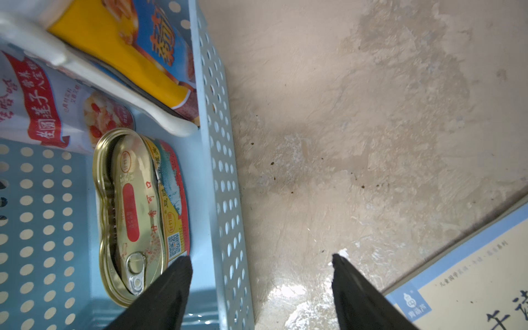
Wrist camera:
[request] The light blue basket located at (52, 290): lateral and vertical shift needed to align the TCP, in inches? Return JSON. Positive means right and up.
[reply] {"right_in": -8, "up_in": -4}
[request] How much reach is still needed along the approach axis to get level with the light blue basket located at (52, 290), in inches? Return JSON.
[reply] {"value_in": 2}
